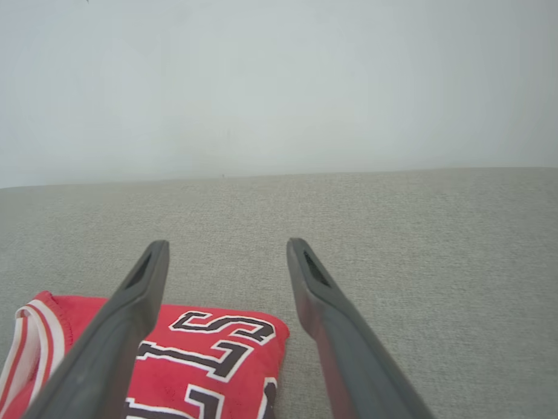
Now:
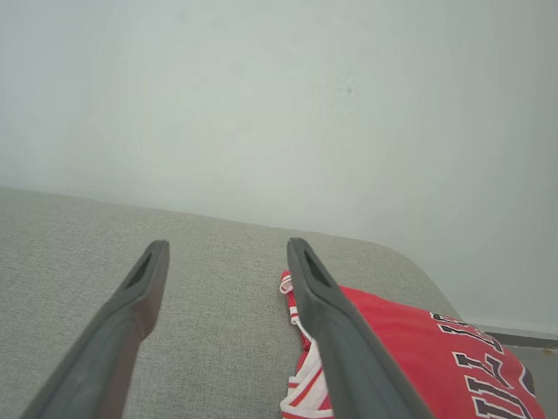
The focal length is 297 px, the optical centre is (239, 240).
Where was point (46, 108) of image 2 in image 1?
[135, 93]
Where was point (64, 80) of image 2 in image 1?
[146, 57]
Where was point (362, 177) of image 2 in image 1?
[522, 79]
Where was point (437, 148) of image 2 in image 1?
out of view
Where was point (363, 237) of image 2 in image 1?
[523, 158]
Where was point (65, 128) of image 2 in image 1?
[157, 109]
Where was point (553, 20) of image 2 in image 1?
out of view
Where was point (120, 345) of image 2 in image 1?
on the gripper
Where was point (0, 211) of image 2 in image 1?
[128, 211]
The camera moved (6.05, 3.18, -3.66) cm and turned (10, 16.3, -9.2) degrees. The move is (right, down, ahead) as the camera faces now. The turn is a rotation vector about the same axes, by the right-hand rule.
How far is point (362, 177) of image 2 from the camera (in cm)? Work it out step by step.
Match in image 1: (522, 79)
Lens distortion: too large to triangulate
Depth by eye ≈ 57.8 cm
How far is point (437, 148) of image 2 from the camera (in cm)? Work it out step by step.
Match in image 1: out of view, so can't triangulate
Depth by eye ≈ 54.1 cm
